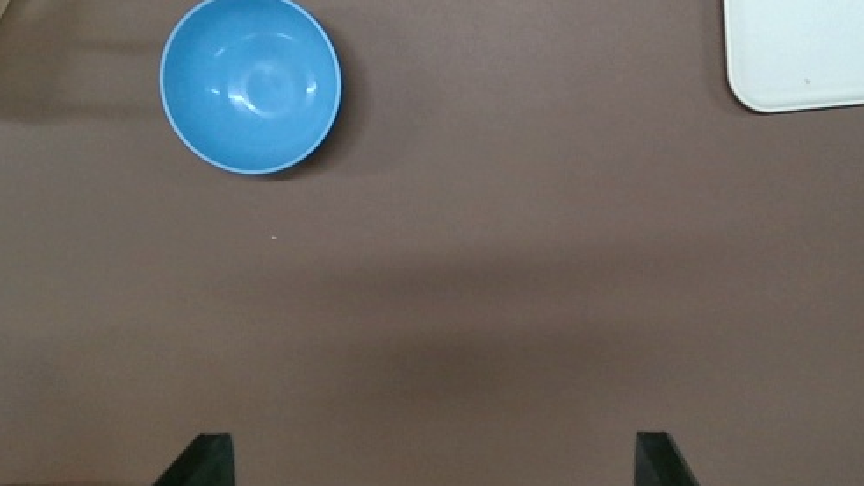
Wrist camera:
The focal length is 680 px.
How much space is there between your fingertips and the blue bowl @ 250,78? Give it in inches. 17.2
